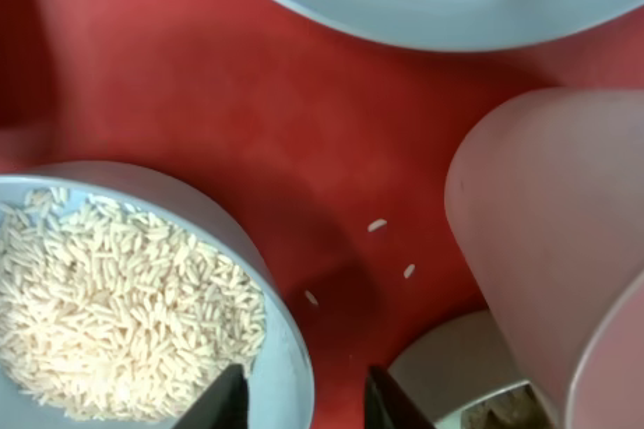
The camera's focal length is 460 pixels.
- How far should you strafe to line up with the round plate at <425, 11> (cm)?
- My estimate is 3.0 centimetres to the right.
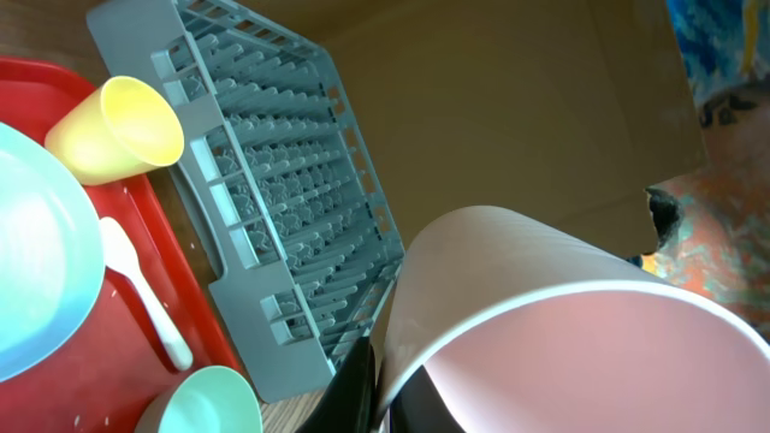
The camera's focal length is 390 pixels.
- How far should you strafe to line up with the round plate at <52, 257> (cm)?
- My estimate is 25.3 centimetres to the left.
